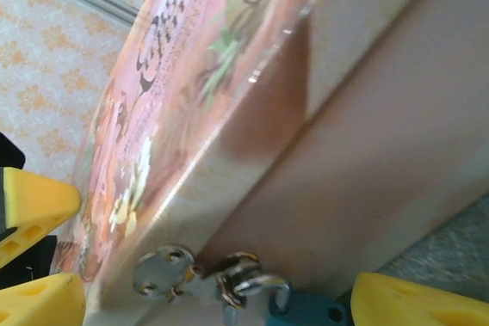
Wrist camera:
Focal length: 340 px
Which way should the camera turn, left or right, for the metal hasp at (166, 271) to leave the frame before whatever is at the centre of the current view does?
right
Starting at the middle of the photo, does the path to the metal hasp at (166, 271) head away from or towards the left border?
towards
